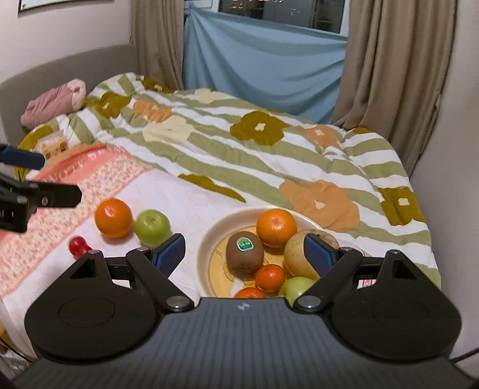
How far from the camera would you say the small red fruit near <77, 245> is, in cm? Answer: 24.9 cm
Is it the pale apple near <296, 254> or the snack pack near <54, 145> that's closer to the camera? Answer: the pale apple
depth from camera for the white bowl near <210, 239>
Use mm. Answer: 300 mm
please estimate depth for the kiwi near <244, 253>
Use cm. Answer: 26.4 cm
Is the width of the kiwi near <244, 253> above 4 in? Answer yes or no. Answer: no
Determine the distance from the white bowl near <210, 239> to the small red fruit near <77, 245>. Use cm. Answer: 20.0 cm
